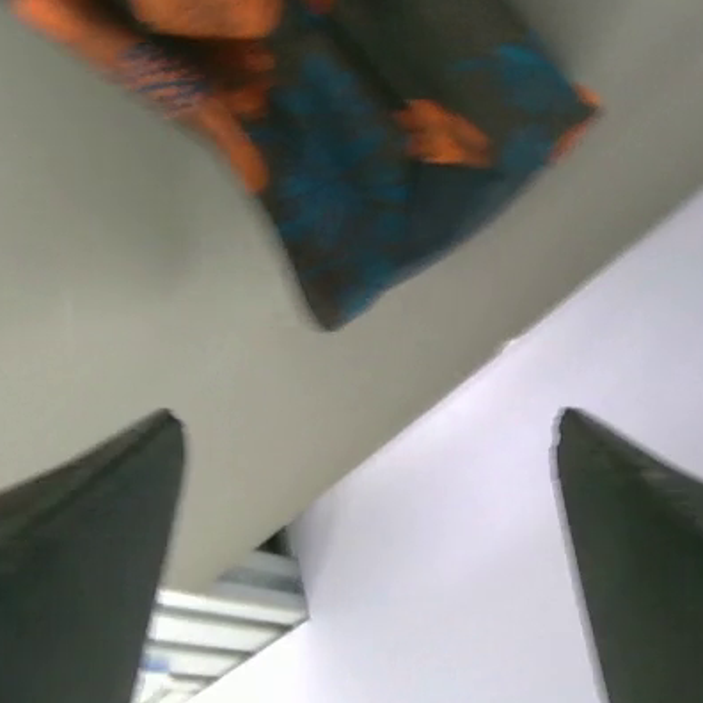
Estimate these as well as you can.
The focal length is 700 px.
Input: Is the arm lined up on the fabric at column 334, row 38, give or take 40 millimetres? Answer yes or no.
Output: No.
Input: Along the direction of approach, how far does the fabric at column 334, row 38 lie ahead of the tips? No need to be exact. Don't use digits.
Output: Forty-eight millimetres.
